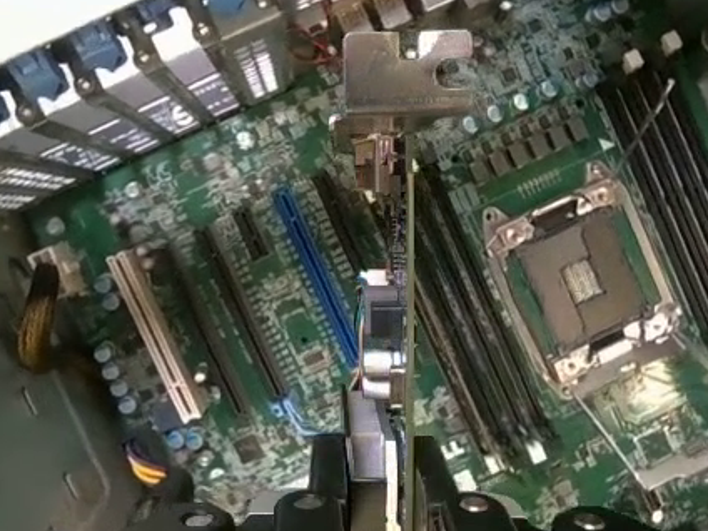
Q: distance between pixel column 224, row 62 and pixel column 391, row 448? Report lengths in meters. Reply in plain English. Roughly 0.149 m in a straight line.
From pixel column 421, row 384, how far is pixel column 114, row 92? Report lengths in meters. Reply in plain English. Around 0.197 m, point to point.
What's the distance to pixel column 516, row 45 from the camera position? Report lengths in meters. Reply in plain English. Maybe 0.317 m.
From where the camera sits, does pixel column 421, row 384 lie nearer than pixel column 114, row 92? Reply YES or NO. NO
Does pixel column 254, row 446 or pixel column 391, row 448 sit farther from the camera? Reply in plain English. I think pixel column 254, row 446.
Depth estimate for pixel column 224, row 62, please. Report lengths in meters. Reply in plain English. It's roughly 0.224 m from the lens.
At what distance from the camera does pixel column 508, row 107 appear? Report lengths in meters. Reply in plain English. The depth is 0.317 m.
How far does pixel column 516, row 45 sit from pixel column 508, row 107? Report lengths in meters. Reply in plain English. Roughly 0.030 m.
